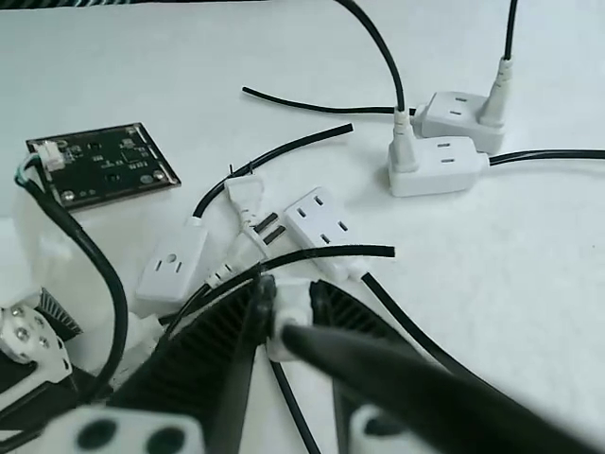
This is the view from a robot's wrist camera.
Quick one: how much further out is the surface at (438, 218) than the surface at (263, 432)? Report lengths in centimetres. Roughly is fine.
4 cm
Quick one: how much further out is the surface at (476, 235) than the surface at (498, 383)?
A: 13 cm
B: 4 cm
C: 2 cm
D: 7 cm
B: 4 cm
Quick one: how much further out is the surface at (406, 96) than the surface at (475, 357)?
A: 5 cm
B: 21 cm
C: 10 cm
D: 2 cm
C: 10 cm
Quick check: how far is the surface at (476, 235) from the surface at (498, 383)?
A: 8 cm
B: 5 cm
A: 8 cm
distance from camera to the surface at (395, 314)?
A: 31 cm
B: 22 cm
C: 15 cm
B: 22 cm
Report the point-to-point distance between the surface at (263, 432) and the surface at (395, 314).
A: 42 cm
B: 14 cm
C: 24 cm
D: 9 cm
D: 9 cm
